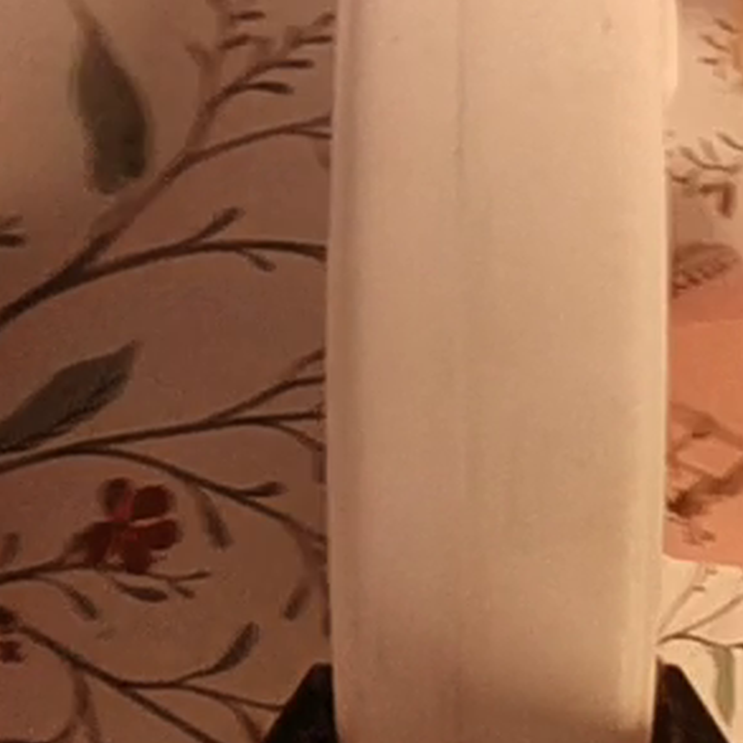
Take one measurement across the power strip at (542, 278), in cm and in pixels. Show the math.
Actual size ≈ 3.0 cm
Edges: (328, 278), (665, 278)
Apparent size = 665 - 328 = 337 px
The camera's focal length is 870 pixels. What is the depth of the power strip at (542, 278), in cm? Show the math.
Depth = focal length × actual size / apparent size = 870 × 3.0 / 337 = 7.7 cm
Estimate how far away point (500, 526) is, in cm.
7.2
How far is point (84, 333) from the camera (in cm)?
11.8
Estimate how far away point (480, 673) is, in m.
0.07
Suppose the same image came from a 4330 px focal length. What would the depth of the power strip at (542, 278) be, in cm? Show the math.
Depth = focal length × actual size / apparent size = 4330 × 3.0 / 337 = 38.5 cm
